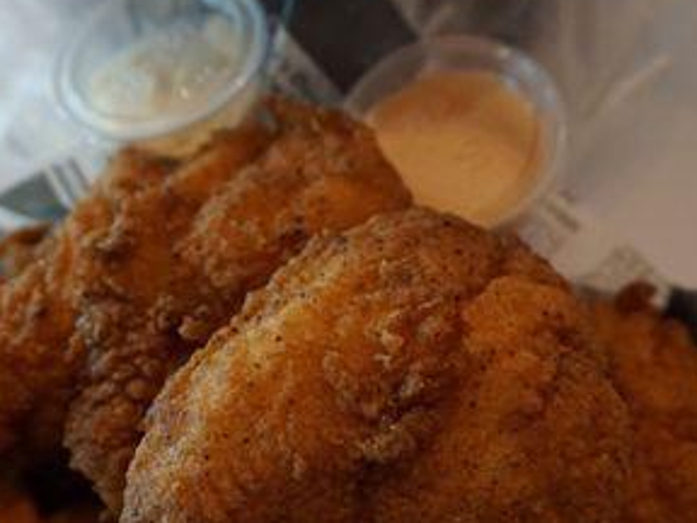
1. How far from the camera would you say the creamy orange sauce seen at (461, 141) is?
About 0.419 meters from the camera.
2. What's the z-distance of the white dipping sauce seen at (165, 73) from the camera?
Roughly 0.441 meters.
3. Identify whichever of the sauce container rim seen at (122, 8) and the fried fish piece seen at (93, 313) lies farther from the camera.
The sauce container rim is the more distant one.
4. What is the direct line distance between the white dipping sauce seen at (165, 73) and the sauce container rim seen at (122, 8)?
Roughly 0.032 meters.
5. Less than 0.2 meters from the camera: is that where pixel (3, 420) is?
no
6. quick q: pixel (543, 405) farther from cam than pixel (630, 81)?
no
